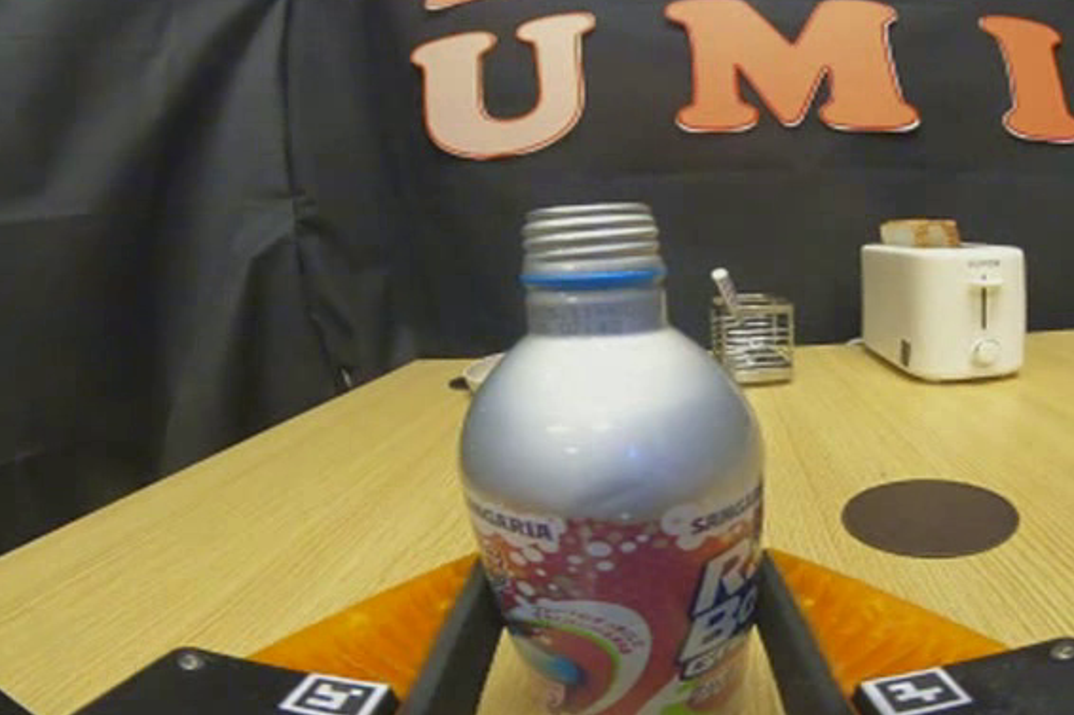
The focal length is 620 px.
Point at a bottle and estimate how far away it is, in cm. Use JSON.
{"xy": [613, 492], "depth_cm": 10.5}
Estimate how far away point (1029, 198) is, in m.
0.682
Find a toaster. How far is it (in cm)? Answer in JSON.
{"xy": [944, 308], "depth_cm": 50.1}
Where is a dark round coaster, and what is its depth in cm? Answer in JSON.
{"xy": [930, 516], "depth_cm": 28.1}
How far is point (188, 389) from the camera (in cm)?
79.6
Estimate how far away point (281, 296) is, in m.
0.892
